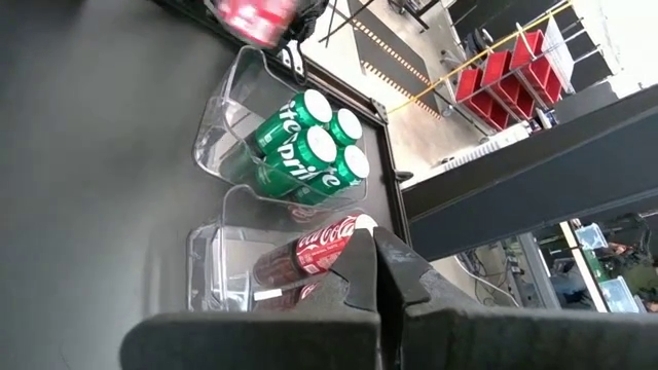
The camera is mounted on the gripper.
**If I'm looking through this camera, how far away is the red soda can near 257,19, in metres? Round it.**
0.34 metres

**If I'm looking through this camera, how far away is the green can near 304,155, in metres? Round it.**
0.45 metres

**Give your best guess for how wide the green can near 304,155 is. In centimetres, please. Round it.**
6 centimetres

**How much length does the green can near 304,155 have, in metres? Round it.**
0.13 metres

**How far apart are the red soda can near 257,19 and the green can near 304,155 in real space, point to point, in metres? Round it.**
0.18 metres

